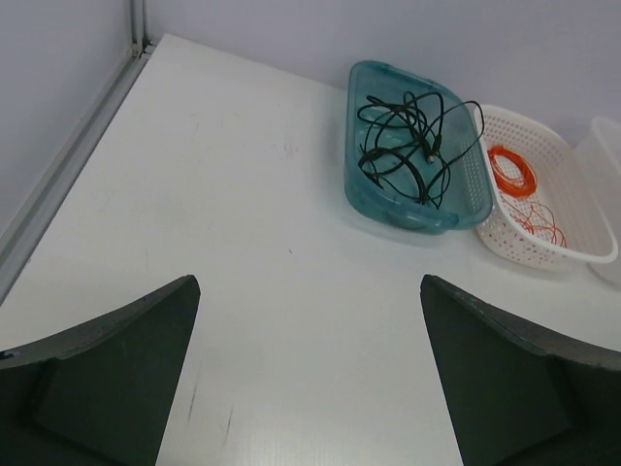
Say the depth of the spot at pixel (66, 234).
448 mm

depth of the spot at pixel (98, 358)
81 mm

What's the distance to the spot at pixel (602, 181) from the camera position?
687 mm

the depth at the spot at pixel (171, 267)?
464 mm

